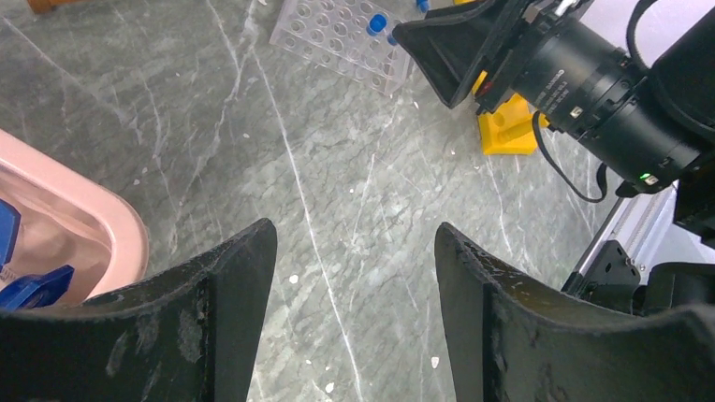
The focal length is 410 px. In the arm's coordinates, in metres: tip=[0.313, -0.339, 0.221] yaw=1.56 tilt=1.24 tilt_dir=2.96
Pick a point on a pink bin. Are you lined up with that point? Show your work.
Pink bin: at (81, 243)
Going straight down, the gripper lands at: (251, 270)
Gap right in the picture ≈ -0.116 m
Gap up in the picture ≈ 0.010 m
Picture right, in the arm's axes = (cos(yaw), sin(yaw)) = (cos(1.56), sin(1.56)) = (0.011, 1.000)
Picture up, in the arm's axes = (-sin(yaw), cos(yaw)) = (-1.000, 0.011)
Move = gap right × picture right + gap up × picture up = -0.116 × (0.011, 1.000) + 0.010 × (-1.000, 0.011) = (-0.011, -0.116) m
Target = tip + move = (0.313, -0.339) + (-0.011, -0.116) = (0.302, -0.455) m
Length of the move = √((-0.011)² + (-0.116)²) = 0.117 m
Lined up (within 0.02 m)? 0.117 ≥ 0.02, so no
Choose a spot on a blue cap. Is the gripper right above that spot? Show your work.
Blue cap: at (376, 25)
Going straight down, the gripper lands at: (251, 270)
Gap right in the picture ≈ 0.067 m
Gap up in the picture ≈ 0.199 m
Picture right, in the arm's axes = (cos(yaw), sin(yaw)) = (cos(1.56), sin(1.56)) = (0.011, 1.000)
Picture up, in the arm's axes = (-sin(yaw), cos(yaw)) = (-1.000, 0.011)
Move = gap right × picture right + gap up × picture up = 0.067 × (0.011, 1.000) + 0.199 × (-1.000, 0.011) = (-0.198, 0.069) m
Target = tip + move = (0.313, -0.339) + (-0.198, 0.069) = (0.115, -0.270) m
Length of the move = √((-0.198)² + 0.069²) = 0.210 m
Lined up (within 0.02 m)? 0.210 ≥ 0.02, so no
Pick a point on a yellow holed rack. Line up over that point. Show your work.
Yellow holed rack: at (505, 125)
Going straight down, the gripper lands at: (251, 270)
Gap right in the picture ≈ 0.266 m
Gap up in the picture ≈ 0.176 m
Picture right, in the arm's axes = (cos(yaw), sin(yaw)) = (cos(1.56), sin(1.56)) = (0.011, 1.000)
Picture up, in the arm's axes = (-sin(yaw), cos(yaw)) = (-1.000, 0.011)
Move = gap right × picture right + gap up × picture up = 0.266 × (0.011, 1.000) + 0.176 × (-1.000, 0.011) = (-0.173, 0.268) m
Target = tip + move = (0.313, -0.339) + (-0.173, 0.268) = (0.140, -0.071) m
Length of the move = √((-0.173)² + 0.268²) = 0.319 m
Lined up already (within 0.02 m)? 0.319 ≥ 0.02, so no
